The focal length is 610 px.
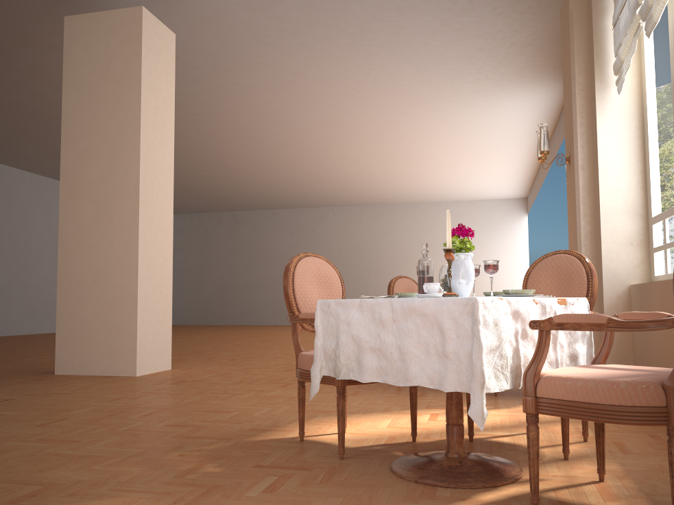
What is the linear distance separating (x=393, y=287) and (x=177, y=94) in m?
5.79

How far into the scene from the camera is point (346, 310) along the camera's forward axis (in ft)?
7.71

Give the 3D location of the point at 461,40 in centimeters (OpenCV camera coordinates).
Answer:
(159, -269, 776)

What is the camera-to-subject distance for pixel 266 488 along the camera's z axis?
2173 millimetres

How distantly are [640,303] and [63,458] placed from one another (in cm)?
394

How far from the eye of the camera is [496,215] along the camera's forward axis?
1935cm

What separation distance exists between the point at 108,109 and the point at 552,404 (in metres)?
5.41

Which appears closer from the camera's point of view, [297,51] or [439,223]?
[297,51]

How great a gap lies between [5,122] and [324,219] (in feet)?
36.8

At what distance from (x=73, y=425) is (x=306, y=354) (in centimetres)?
151

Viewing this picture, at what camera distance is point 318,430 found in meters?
3.17

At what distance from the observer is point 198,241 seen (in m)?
21.7

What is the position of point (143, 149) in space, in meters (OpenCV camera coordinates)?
(-1.89, -1.00, 5.96)

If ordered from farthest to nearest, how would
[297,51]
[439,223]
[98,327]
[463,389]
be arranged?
[439,223] > [297,51] > [98,327] > [463,389]

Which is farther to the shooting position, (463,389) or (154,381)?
(154,381)

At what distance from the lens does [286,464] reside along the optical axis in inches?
98.5

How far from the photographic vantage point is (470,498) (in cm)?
204

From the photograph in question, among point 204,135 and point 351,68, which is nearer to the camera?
point 351,68

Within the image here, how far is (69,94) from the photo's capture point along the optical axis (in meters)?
6.14

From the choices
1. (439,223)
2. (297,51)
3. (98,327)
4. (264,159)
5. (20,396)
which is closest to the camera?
(20,396)

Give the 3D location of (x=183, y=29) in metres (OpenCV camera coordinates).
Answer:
(-1.86, -2.70, 7.38)

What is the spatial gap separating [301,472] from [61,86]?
28.5 feet

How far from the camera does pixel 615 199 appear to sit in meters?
4.89
